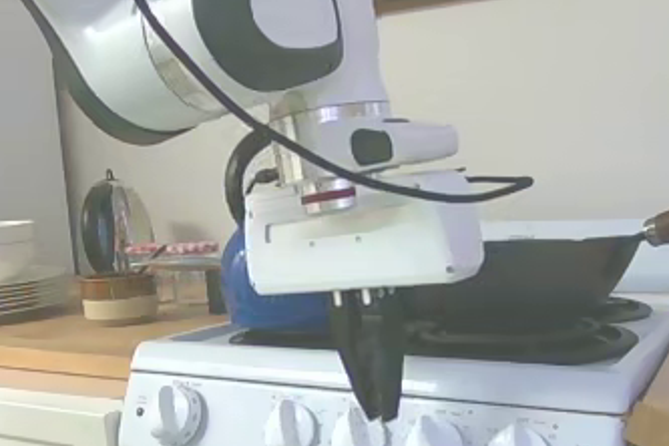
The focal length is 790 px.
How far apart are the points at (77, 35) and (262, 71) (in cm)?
13.4
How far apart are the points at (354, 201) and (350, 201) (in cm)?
0.3
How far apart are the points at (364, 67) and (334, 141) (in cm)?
5.9
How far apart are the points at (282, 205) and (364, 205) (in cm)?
7.7
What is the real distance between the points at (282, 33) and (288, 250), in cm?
18.1
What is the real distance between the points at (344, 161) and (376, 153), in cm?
2.5
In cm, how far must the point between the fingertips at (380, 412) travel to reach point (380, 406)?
1.7
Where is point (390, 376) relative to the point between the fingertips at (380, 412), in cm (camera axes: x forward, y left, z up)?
-1.0, -0.7, 2.8
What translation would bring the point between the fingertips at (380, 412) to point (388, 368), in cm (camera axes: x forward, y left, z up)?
-1.3, -0.6, 3.4
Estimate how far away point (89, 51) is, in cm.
49.5
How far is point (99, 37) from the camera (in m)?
0.49
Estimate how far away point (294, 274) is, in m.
0.59
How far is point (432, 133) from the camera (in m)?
0.51
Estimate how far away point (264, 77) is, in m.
0.46
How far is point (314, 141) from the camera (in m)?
0.52
